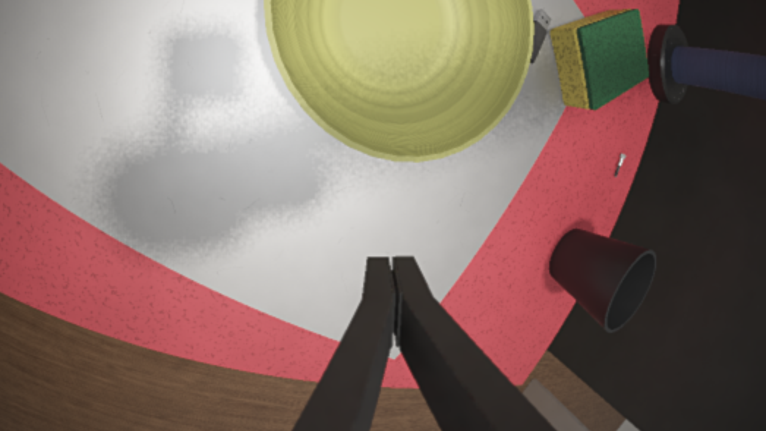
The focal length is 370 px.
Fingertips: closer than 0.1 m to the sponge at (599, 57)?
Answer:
no
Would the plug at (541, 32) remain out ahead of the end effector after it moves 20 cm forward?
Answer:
no
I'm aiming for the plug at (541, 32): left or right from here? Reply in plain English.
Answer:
To line up with the plug at (541, 32), the gripper must shift right.
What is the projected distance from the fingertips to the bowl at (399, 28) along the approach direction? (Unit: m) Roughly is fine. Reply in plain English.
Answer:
Only counting the approach direction, the bowl at (399, 28) is forward of the fingertip plane by 0.12 m.
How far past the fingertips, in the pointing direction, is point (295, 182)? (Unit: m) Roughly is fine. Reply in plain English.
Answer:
Only counting the approach direction, point (295, 182) is forward of the fingertip plane by 0.10 m.
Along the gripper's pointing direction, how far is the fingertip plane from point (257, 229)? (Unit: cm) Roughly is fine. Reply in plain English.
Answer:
Measured along the approach axis, the fingertips are short of point (257, 229) by 9 cm.
